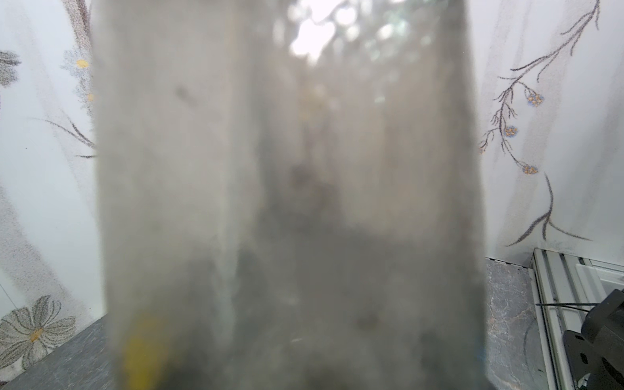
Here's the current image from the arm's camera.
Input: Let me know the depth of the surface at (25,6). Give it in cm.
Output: Maybe 40.6 centimetres.
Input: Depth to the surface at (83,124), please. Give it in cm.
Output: 48.6 centimetres, roughly.
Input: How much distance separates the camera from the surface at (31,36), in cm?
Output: About 41.6 centimetres.
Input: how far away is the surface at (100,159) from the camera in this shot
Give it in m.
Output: Around 0.477 metres.
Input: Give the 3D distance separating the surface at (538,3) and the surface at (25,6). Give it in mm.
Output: My estimate is 837 millimetres.
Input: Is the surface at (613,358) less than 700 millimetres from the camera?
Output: Yes
